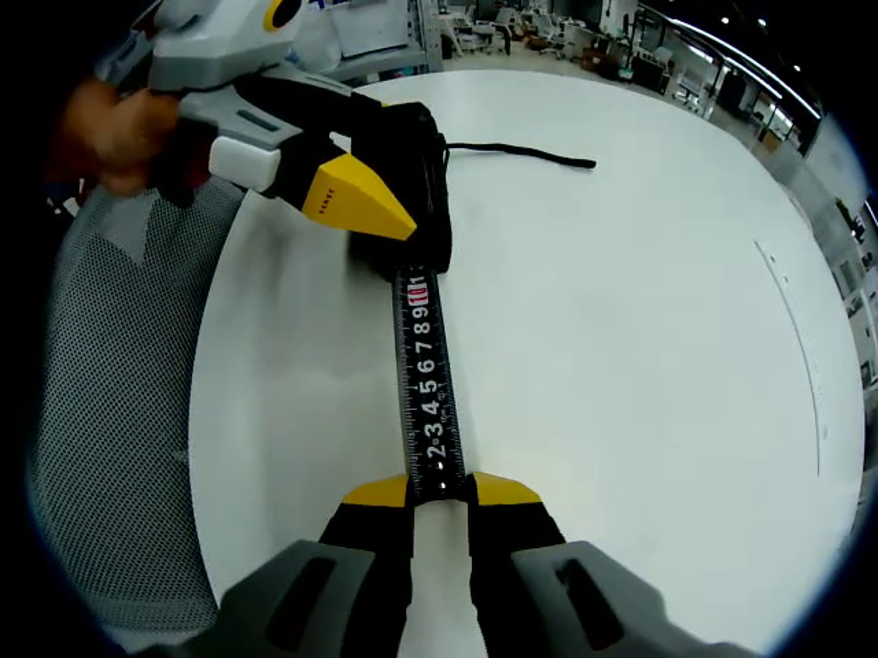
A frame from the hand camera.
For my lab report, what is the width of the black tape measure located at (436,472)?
Somewhere near 0.9 inches.
